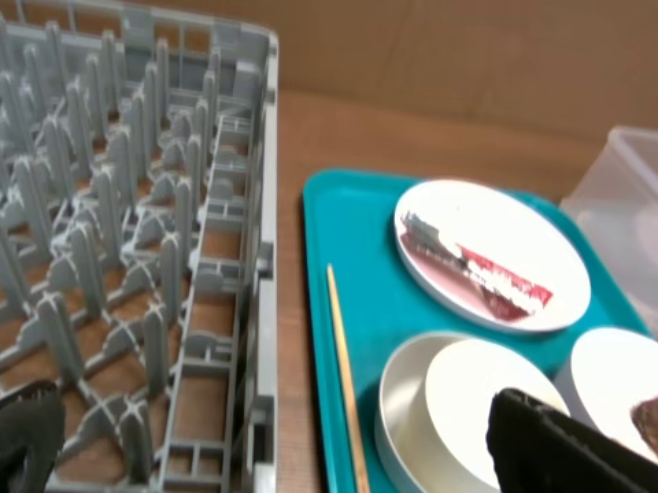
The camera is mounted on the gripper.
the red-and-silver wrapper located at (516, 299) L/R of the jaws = Right
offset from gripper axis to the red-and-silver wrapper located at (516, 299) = Right 19.0 centimeters and down 12.0 centimeters
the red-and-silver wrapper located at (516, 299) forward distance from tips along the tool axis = 22.9 centimeters
